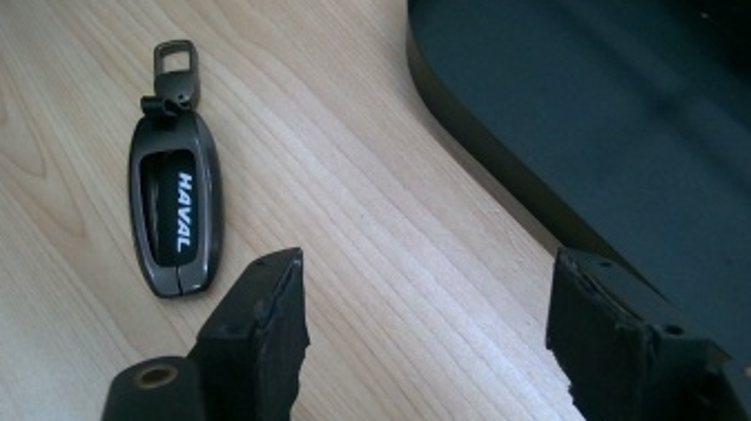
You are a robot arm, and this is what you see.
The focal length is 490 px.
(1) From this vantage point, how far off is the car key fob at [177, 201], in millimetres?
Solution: Approx. 218 millimetres.
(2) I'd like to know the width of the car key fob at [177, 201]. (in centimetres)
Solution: Approx. 3.8 centimetres.
